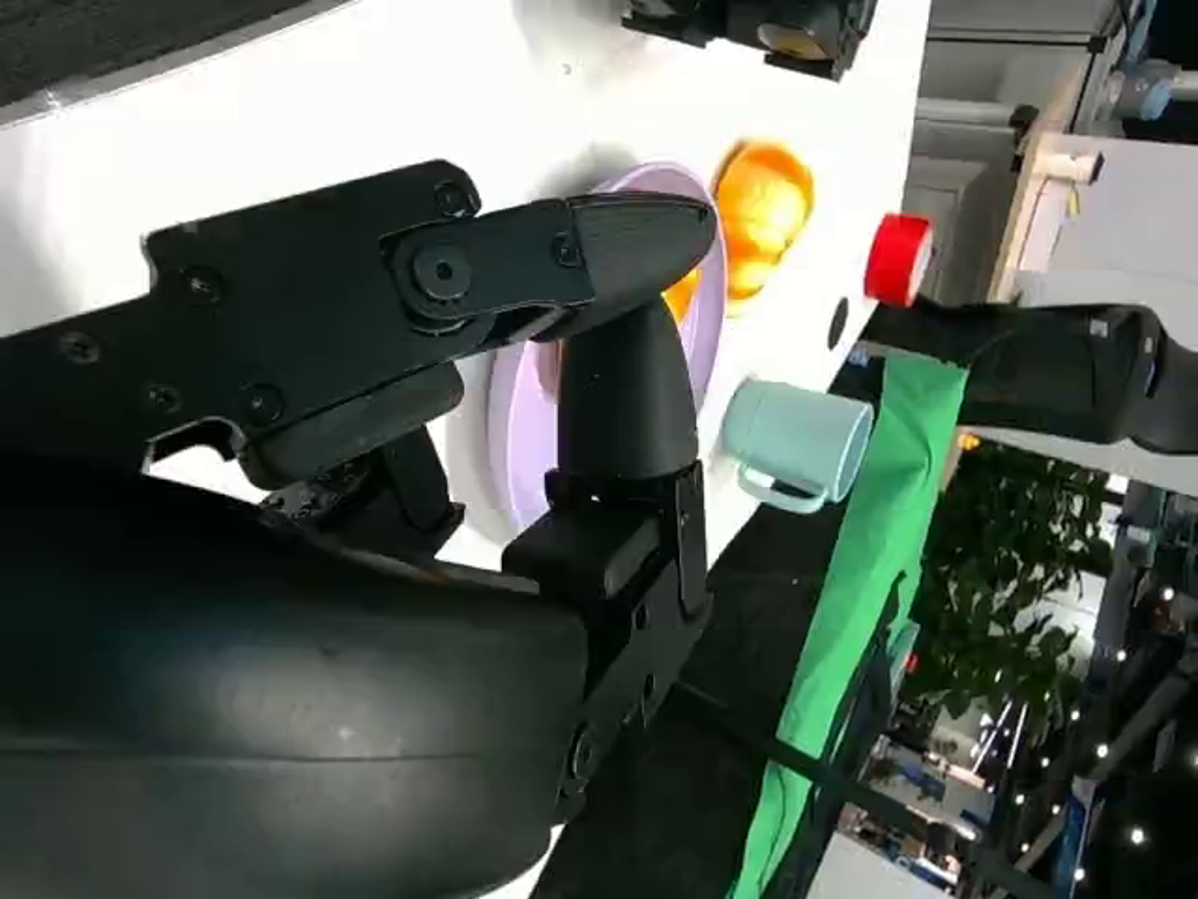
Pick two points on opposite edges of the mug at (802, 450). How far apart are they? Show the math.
Physical size: about 10.9 cm
Opposite edges: (723, 433), (860, 463)
Apparent size = sqrt((860 - 723)^2 + (463 - 433)^2) = 140 px
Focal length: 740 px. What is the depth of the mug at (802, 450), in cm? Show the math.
Distance from the camera = focal length * physical size / apparent size = 740 * 10.9 / 140 = 57.6 cm
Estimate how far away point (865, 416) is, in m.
0.551
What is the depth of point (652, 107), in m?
0.349
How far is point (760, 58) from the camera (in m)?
0.427
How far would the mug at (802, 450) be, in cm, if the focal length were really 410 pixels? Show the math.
Distance from the camera = focal length * physical size / apparent size = 410 * 10.9 / 140 = 31.9 cm
